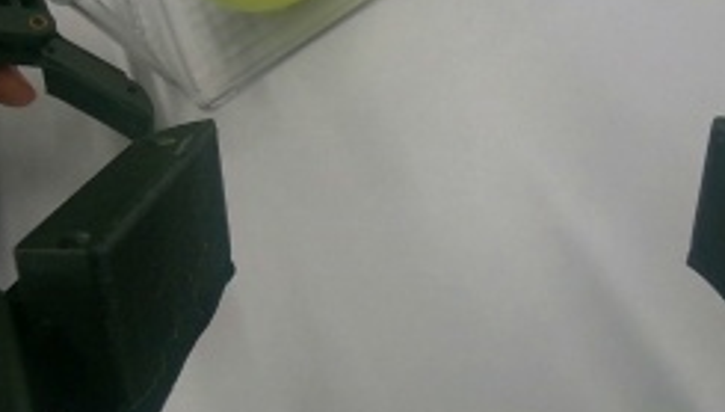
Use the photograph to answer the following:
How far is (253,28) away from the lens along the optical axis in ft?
0.875

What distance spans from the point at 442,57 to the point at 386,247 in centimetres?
7.2

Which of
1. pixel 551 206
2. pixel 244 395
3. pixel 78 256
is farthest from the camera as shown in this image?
pixel 244 395

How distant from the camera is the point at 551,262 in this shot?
181mm

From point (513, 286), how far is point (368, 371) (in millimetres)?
50

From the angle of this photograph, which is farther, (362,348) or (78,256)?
(362,348)

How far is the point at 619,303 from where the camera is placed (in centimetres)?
16.9

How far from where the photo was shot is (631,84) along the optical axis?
0.626ft

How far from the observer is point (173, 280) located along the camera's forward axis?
3.37 inches

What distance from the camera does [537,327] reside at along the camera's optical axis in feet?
0.578

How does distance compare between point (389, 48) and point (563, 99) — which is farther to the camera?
point (389, 48)

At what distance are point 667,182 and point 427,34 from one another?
101 millimetres

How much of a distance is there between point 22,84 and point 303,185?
0.332ft

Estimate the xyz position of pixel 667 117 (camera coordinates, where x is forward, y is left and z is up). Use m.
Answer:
(0.182, -0.091, 0.026)

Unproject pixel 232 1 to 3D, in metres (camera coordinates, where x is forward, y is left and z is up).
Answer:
(0.234, 0.047, 0.074)

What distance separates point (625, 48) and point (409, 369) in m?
0.120

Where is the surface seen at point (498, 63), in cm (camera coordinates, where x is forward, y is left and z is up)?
(21.4, -4.7, 4.8)

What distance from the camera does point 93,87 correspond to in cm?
21.3

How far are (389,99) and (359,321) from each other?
0.079 m

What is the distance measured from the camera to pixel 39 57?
0.698 feet

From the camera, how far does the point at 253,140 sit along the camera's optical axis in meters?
0.248

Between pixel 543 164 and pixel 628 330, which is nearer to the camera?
pixel 628 330

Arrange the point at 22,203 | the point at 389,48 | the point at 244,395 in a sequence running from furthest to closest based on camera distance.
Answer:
the point at 22,203 → the point at 389,48 → the point at 244,395
